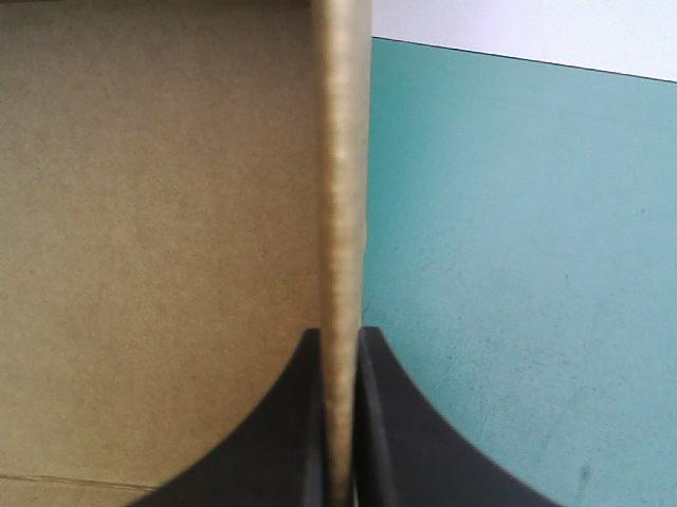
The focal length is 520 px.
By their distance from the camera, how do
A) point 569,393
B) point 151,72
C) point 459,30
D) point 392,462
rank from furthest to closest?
1. point 459,30
2. point 569,393
3. point 151,72
4. point 392,462

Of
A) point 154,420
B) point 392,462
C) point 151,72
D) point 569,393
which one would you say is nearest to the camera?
point 392,462

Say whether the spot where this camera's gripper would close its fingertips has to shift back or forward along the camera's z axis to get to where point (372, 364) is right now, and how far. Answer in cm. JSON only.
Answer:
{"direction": "back", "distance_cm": 2.3}

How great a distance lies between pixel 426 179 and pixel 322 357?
412 millimetres

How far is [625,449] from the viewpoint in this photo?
0.377 metres

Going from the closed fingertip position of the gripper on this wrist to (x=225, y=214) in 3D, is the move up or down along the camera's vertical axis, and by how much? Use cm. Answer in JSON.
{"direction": "up", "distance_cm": 3.7}

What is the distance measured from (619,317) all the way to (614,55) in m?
0.261

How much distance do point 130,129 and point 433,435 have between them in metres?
0.134

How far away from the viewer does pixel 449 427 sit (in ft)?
0.260

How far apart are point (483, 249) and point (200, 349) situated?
33.2 centimetres

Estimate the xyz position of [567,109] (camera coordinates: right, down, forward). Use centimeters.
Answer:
(21.8, -11.4, 50.0)

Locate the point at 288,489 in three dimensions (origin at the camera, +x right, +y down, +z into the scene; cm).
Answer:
(-0.6, 3.1, 6.2)

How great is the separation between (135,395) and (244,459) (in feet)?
0.427

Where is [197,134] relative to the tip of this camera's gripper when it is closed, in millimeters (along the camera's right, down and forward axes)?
(-45, -62, 41)

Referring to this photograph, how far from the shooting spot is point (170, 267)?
172 millimetres

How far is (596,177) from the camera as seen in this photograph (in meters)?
0.466

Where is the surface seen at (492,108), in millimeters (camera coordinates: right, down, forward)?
(152, -119, 515)

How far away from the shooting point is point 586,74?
51.2cm

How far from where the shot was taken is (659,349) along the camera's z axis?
400mm

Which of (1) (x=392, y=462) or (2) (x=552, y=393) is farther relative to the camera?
(2) (x=552, y=393)

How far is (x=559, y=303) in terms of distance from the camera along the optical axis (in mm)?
428

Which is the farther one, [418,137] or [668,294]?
[418,137]

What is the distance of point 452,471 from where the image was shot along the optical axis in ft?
0.220

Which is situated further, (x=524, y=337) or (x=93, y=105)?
(x=524, y=337)

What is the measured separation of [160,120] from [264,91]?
0.035 m

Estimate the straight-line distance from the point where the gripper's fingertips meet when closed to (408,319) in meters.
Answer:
0.331

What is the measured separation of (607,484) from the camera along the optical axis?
0.371 meters
